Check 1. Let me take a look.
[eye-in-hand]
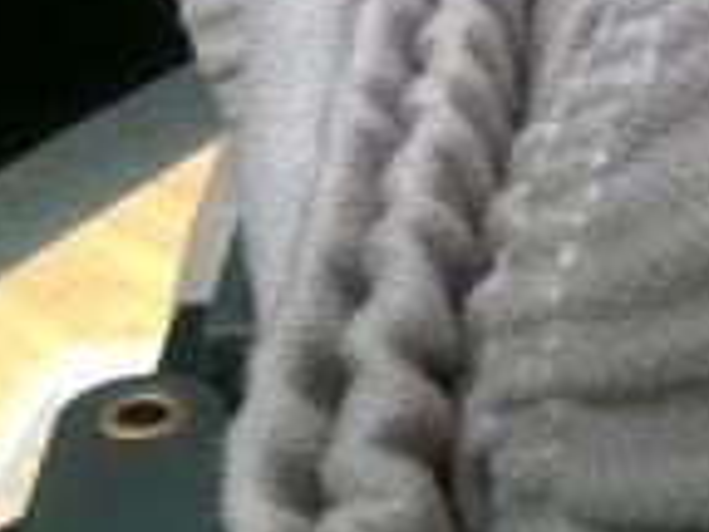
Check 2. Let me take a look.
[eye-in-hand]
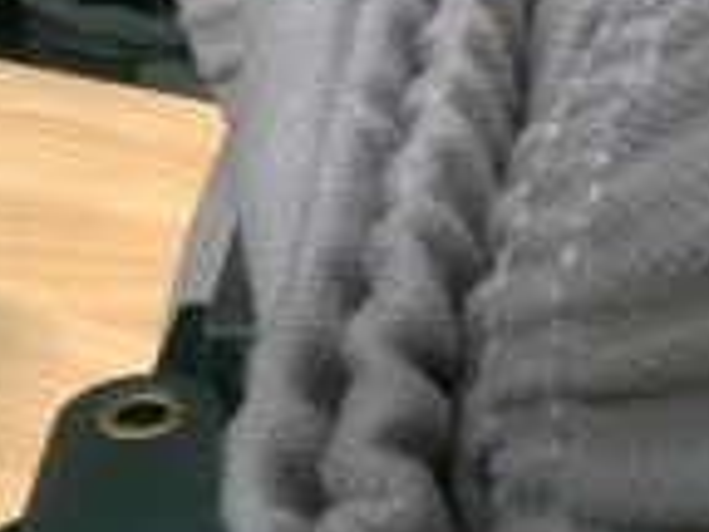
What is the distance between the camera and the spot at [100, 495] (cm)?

About 7.5 centimeters

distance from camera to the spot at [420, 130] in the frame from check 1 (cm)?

About 7.5 centimeters

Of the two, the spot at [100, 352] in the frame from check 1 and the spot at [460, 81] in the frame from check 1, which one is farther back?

The spot at [100, 352] in the frame from check 1

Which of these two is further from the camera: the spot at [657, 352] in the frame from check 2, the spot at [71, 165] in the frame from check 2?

The spot at [71, 165] in the frame from check 2

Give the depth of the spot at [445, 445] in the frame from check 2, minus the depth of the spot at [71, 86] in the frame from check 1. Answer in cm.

-133.0 centimeters

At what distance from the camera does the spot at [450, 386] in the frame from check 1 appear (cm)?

About 7.4 centimeters

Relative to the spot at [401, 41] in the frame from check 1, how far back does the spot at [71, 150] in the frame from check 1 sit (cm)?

About 145.3 centimeters

